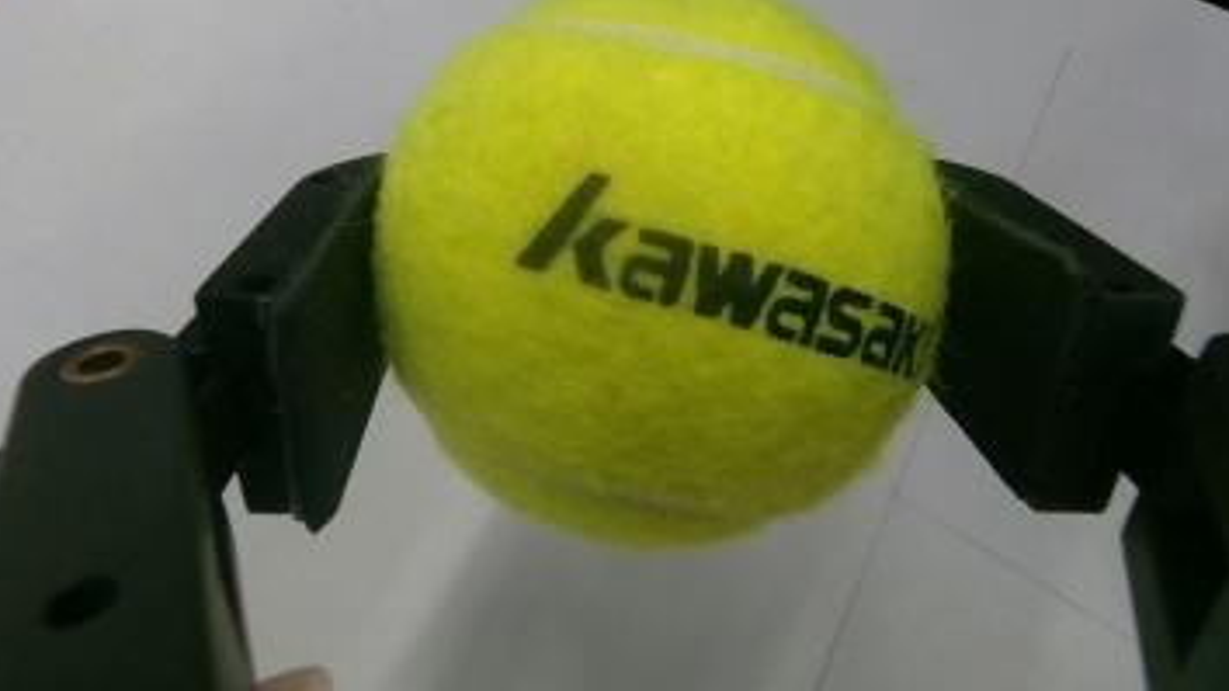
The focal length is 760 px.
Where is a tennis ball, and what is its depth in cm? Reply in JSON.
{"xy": [661, 255], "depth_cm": 7.7}
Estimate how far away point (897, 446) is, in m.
0.19
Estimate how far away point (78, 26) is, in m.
0.23
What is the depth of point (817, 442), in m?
0.08
